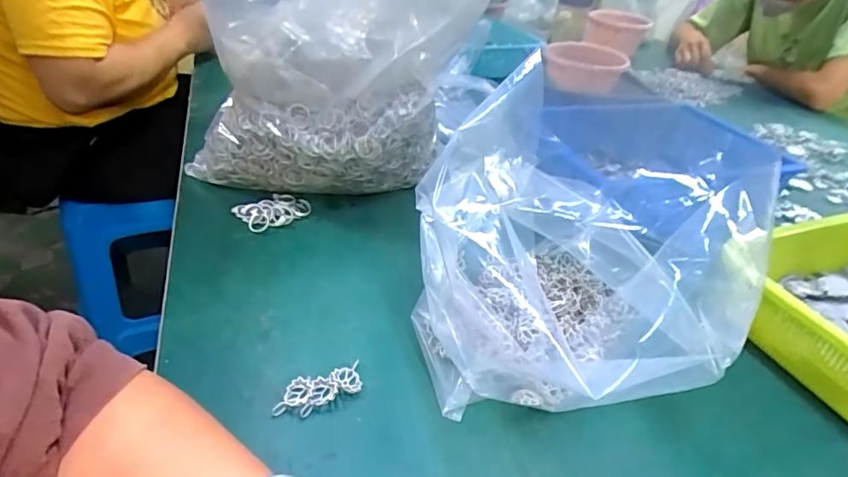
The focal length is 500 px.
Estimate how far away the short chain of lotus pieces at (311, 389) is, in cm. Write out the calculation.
Endpoints: (272, 408), (362, 382)
Physical size ≈ 6.7 cm
Size in the image = √((362 − 272)² + (408 − 382)²) = 94 px
Distance from the camera = focal length × physical size ÷ size in the image = 500 × 6.7 ÷ 94 = 35.6 cm
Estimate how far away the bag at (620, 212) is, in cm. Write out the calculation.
Endpoints: (539, 48), (539, 408)
Physical size ≈ 26.4 cm
Size in the image = 408 − 48 = 360 px
Distance from the camera = focal length × physical size ÷ size in the image = 500 × 26.4 ÷ 360 = 36.7 cm
